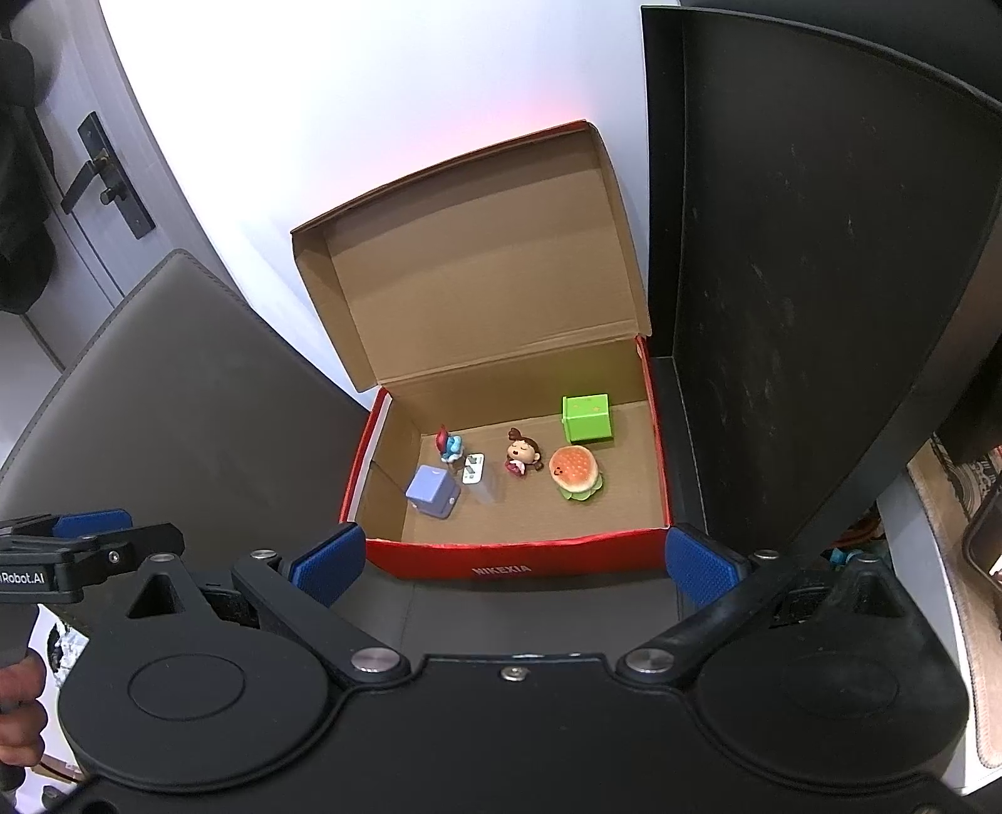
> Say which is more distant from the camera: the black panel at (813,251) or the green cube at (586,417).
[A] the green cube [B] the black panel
A
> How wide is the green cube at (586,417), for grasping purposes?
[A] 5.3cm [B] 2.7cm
A
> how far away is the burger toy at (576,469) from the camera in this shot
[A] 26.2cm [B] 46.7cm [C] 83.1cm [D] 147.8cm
B
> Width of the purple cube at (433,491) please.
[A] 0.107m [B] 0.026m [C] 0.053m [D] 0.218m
C
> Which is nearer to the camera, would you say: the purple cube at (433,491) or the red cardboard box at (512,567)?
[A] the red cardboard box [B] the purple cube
A
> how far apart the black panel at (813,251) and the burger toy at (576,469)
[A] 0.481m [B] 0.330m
B
